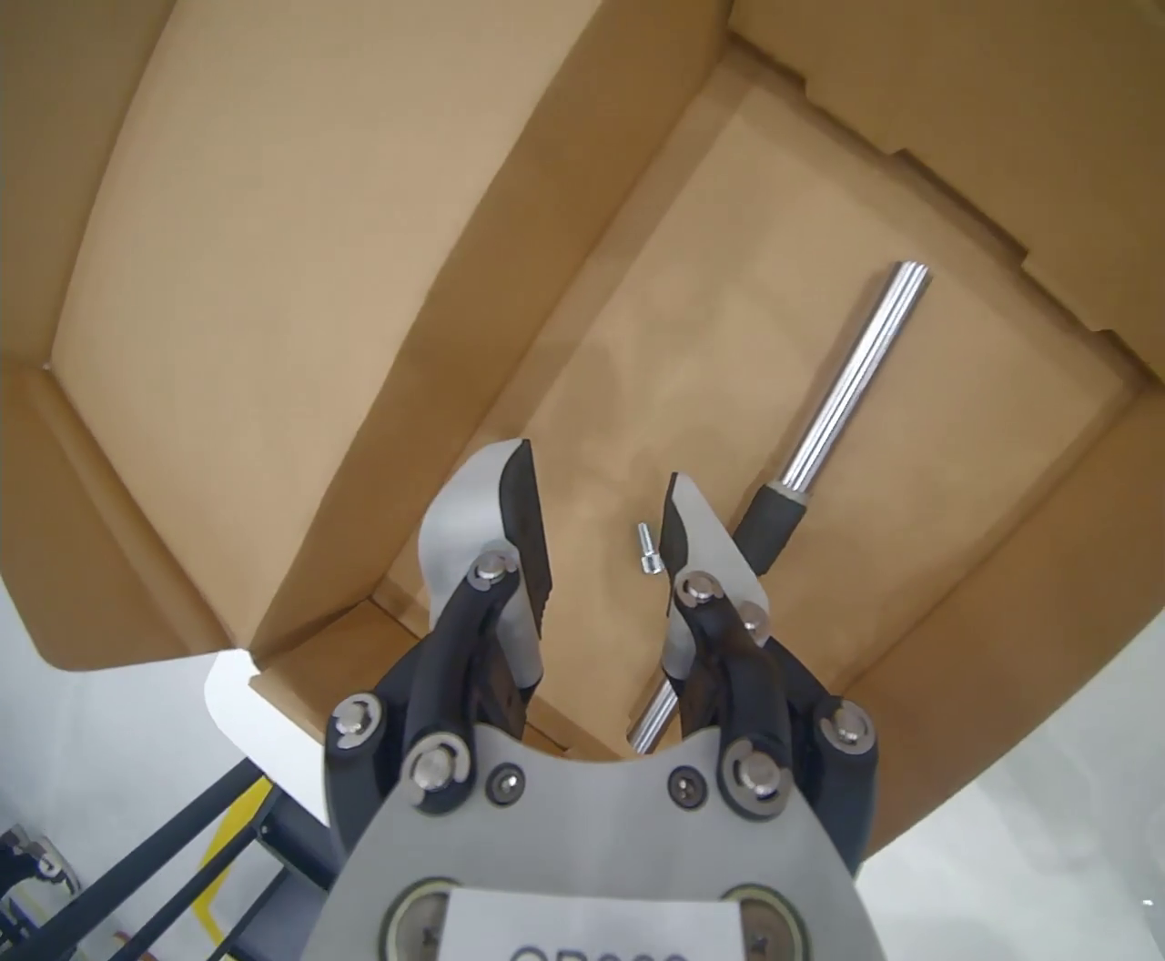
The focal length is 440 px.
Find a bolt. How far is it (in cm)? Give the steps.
Location: (646, 551)
Edge pixels: (642, 522), (655, 574)
Apparent size = sqrt((655 - 642)^2 + (574 - 522)^2) = 54 px
Actual size: about 2.4 cm
Depth = focal length * actual size / apparent size = 440 * 2.4 / 54 = 19.6 cm
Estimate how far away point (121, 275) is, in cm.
16.8
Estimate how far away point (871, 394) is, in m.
0.165
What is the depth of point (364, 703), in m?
0.075
